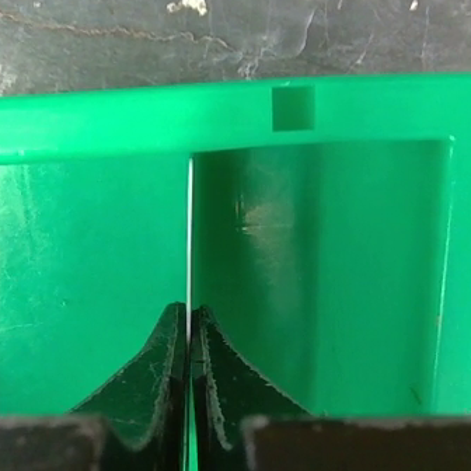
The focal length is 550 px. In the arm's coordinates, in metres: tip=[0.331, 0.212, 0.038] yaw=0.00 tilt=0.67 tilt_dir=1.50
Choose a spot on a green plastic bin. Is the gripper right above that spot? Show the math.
Green plastic bin: at (345, 194)
Going straight down, the gripper lands at: (183, 292)
Error right in the image ~ 0.047 m
Error up in the image ~ 0.032 m
Image right, in the arm's axes = (cos(yaw), sin(yaw)) = (cos(0.00), sin(0.00)) = (1.000, 0.000)
Image up, in the arm's axes = (-sin(yaw), cos(yaw)) = (0.000, 1.000)
Move = error right * image right + error up * image up = 0.047 * (1.000, 0.000) + 0.032 * (0.000, 1.000) = (0.047, 0.032) m
New position = tip + move = (0.331, 0.212) + (0.047, 0.032) = (0.378, 0.244) m
Length of the move = sqrt(0.047**2 + 0.032**2) = 0.057 m
Lined up (within 0.02 m)? 0.057 >= 0.02, so no
